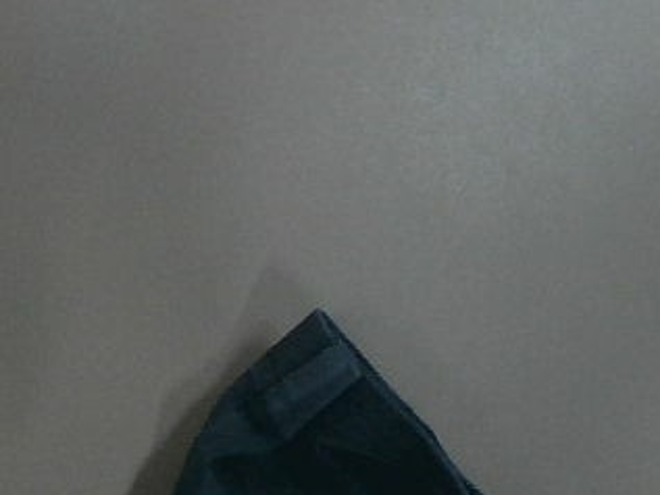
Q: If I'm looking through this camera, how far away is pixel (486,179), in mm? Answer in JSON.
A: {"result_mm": 289}
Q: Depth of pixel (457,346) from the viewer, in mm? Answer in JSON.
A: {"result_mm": 272}
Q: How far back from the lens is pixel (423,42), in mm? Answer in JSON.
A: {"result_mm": 289}
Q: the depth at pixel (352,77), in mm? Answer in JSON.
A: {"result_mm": 276}
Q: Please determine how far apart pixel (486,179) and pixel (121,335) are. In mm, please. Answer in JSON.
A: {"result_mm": 118}
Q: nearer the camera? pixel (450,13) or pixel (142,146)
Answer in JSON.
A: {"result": "pixel (142,146)"}
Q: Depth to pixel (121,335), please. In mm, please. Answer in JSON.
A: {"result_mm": 237}
